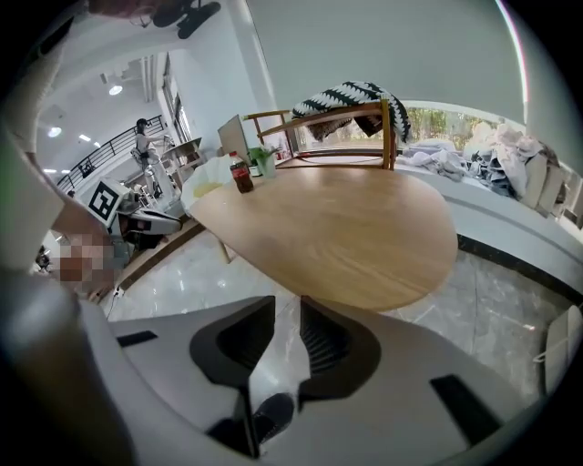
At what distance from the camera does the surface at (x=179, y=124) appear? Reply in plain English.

The surface at (x=179, y=124) sits about 3209 millimetres away.

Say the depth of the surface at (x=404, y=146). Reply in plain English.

691 millimetres.

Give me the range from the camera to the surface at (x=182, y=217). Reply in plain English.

Roughly 1479 millimetres.

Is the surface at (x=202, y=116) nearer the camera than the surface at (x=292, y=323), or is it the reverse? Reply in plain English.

Going with the surface at (x=292, y=323).

